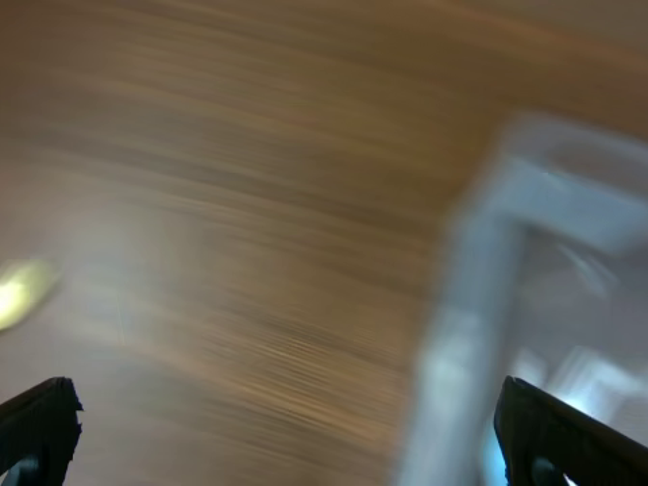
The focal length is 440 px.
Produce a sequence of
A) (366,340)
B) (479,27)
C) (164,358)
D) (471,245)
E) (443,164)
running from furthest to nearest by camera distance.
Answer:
1. (479,27)
2. (443,164)
3. (471,245)
4. (366,340)
5. (164,358)

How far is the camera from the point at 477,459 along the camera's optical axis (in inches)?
10.81

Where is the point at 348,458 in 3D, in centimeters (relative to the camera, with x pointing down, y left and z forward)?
(13.0, -1.5, 26.6)

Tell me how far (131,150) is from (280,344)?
0.183 meters

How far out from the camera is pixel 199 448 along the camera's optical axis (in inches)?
10.08

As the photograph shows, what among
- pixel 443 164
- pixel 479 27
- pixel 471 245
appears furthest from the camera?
pixel 479 27

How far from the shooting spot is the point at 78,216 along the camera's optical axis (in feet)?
0.974

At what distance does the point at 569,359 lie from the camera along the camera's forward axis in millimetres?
304

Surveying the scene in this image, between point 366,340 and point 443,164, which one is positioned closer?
point 366,340

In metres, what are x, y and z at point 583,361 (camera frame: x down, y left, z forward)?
(0.079, -0.173, 0.305)

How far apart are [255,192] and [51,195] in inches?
5.78

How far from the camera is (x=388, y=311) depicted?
30.1cm

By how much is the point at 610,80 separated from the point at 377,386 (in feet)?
1.111

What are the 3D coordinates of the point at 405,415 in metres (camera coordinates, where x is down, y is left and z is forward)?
(0.108, -0.051, 0.278)

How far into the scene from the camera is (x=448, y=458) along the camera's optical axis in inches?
10.73

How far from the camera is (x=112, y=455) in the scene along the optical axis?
9.78 inches

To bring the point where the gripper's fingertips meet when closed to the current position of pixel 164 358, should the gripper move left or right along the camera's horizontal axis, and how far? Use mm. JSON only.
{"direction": "left", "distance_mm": 94}

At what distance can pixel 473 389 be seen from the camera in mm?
289

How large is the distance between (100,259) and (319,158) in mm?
174

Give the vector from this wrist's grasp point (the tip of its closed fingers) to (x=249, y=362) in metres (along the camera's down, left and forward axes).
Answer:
(0.042, 0.040, 0.183)

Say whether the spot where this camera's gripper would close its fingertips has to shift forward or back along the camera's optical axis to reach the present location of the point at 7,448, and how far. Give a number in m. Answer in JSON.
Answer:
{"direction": "back", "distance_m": 0.026}

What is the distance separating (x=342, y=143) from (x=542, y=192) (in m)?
0.143

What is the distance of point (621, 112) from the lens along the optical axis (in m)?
0.388

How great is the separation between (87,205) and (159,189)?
52mm

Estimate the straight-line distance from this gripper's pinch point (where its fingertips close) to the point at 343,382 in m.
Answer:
0.195

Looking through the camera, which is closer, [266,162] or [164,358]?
[164,358]

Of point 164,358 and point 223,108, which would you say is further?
point 223,108
